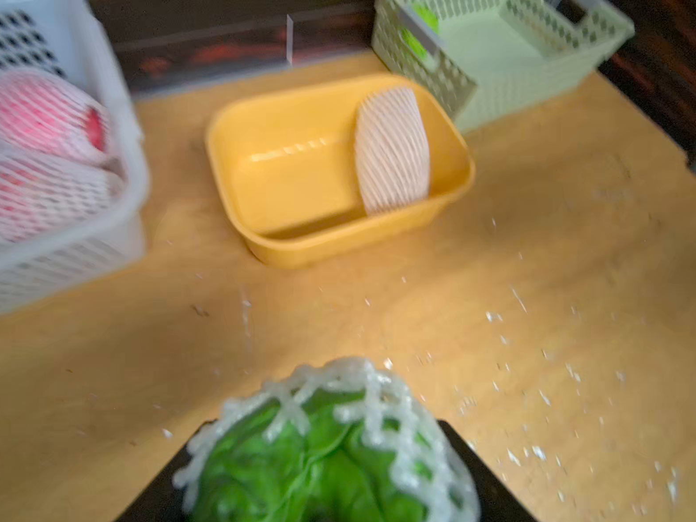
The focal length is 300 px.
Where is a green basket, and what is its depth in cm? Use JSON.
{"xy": [507, 54], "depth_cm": 47.5}
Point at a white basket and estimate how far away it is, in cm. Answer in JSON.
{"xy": [77, 256], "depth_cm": 22.1}
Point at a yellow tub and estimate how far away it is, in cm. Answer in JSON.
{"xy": [280, 138], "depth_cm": 33.0}
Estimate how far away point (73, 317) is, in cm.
25.6
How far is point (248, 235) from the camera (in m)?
0.235
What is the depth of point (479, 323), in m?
0.295
